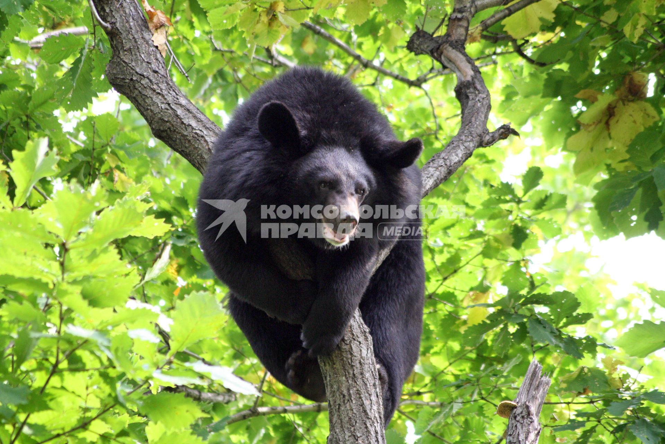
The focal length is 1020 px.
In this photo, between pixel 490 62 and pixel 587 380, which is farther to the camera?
pixel 490 62

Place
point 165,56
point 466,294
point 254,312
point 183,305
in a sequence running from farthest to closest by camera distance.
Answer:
point 466,294 > point 165,56 > point 254,312 > point 183,305

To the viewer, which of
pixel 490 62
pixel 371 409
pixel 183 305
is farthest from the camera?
pixel 490 62

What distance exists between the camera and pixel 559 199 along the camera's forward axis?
999 centimetres

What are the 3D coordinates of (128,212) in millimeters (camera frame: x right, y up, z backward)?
(-600, 28, -3000)

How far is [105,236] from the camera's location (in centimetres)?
299

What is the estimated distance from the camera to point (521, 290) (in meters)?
8.75

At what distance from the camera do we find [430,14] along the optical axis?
999cm

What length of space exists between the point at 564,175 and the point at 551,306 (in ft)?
80.3

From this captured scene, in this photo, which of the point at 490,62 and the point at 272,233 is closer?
the point at 272,233

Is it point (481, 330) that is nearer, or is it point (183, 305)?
point (183, 305)

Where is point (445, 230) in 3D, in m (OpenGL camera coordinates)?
(1.26, -0.09, -11.35)

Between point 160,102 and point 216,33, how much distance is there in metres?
7.89

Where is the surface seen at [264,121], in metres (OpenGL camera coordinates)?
(-0.46, 0.68, -6.91)

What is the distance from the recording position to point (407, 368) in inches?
342

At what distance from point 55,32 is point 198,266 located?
285 cm

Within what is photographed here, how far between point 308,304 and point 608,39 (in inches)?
162

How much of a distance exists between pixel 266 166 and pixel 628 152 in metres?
3.45

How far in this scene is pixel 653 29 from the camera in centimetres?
945

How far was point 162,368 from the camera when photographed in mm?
3201

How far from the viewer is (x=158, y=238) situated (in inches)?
424

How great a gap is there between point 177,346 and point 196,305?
0.14 m

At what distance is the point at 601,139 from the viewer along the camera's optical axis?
33.2ft
